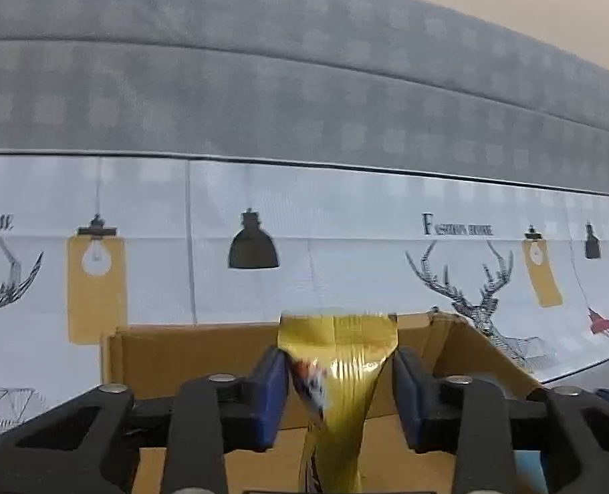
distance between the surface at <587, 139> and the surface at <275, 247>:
0.638 m
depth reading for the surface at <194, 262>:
0.516 m
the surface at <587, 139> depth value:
0.797 m
